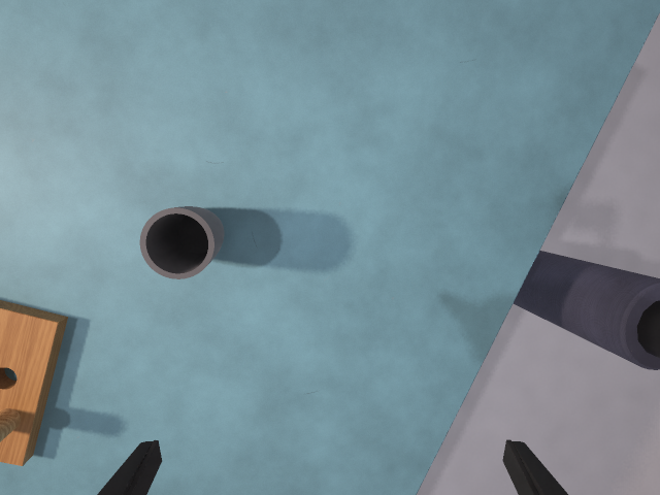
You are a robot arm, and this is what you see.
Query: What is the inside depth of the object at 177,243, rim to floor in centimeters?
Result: 7.5 cm.
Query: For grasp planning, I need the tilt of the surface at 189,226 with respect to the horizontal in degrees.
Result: 0°.
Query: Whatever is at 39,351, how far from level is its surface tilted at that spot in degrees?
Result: 0°.
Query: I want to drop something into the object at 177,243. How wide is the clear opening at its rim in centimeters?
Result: 4.2 cm.
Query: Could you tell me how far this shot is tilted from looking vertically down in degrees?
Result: 10°.
